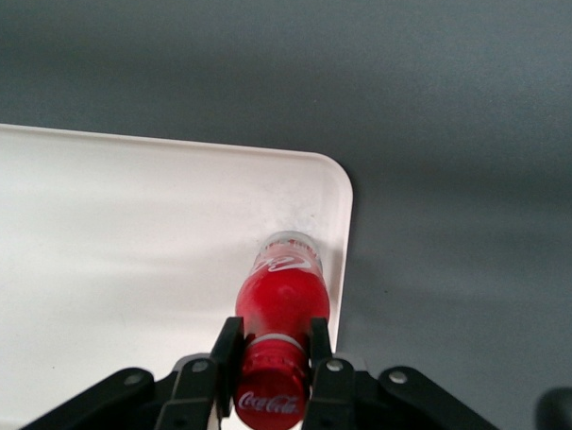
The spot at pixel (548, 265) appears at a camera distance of 30 centimeters.
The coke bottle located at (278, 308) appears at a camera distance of 16 centimeters.
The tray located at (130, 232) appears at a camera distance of 31 centimeters.
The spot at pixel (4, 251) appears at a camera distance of 31 centimeters.
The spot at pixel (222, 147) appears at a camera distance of 29 centimeters.
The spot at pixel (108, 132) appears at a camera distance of 30 centimeters.
